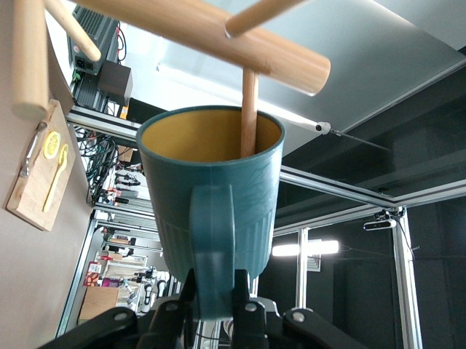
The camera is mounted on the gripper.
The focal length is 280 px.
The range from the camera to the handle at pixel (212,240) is 0.11 metres.
